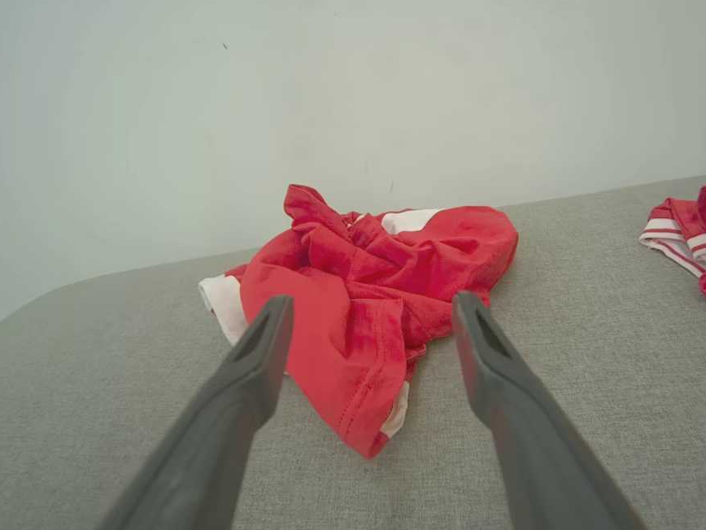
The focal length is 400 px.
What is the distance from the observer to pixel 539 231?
13.87 inches

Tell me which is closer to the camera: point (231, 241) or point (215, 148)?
point (215, 148)

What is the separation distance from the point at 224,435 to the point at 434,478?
149 millimetres

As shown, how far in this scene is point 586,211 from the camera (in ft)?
1.217

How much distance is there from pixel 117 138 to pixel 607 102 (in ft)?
2.407

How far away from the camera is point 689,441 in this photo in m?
0.160

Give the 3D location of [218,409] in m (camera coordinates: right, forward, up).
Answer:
(-0.025, 0.075, -0.027)

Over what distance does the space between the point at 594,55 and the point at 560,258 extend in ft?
1.135

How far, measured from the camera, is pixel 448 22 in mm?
508

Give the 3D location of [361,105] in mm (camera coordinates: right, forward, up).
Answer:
(14, 576, 225)

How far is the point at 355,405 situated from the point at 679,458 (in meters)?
0.148

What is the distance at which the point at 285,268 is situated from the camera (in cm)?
30.5

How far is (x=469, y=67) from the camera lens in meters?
0.524

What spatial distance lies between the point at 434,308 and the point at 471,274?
34 mm

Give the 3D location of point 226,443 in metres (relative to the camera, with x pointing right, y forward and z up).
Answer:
(-0.023, 0.070, -0.032)

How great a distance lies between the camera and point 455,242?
0.271 m

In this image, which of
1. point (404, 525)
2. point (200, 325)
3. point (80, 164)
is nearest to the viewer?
point (404, 525)

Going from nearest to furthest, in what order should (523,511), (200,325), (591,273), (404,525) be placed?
(523,511) < (404,525) < (591,273) < (200,325)

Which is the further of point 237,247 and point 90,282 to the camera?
point 237,247

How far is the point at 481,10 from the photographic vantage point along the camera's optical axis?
0.494 metres

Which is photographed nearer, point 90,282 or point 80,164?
point 90,282

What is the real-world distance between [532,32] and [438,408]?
49.4 centimetres

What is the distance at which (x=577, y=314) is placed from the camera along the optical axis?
0.243 meters
